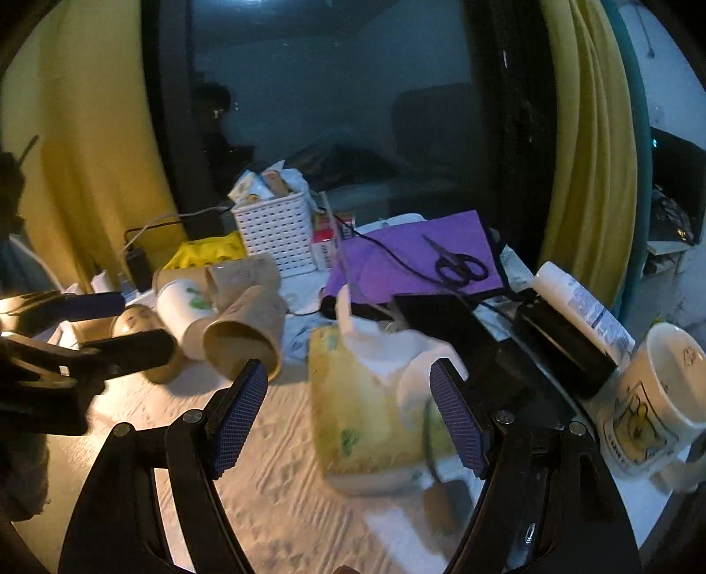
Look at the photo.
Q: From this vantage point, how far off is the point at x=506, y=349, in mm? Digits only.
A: 202
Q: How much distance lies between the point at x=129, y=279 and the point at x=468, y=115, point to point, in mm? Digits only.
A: 981
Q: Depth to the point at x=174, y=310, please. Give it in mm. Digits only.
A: 248
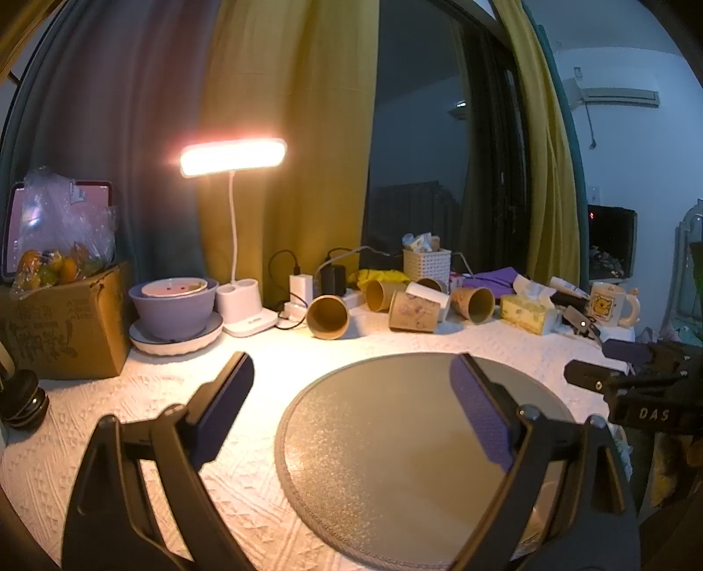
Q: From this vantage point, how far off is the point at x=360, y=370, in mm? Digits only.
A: 343
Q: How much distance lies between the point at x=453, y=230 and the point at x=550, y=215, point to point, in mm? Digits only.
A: 493
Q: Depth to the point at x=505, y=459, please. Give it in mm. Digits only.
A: 59
